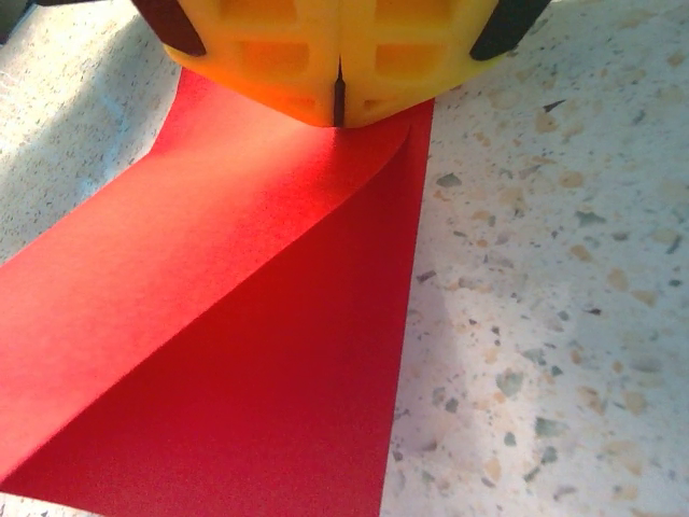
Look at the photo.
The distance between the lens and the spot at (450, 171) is 2.9 inches.
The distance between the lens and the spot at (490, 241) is 2.6 inches.
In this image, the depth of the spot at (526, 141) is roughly 2.7 inches.
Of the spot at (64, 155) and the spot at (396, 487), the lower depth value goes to the spot at (396, 487).
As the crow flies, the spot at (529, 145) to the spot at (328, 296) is 1.6 inches.
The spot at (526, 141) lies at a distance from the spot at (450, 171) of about 0.5 inches.
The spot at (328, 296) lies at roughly 2.8 inches from the camera.
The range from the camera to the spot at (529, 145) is 2.7 inches.
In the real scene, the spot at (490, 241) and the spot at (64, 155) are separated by 8.0 inches, point to point.
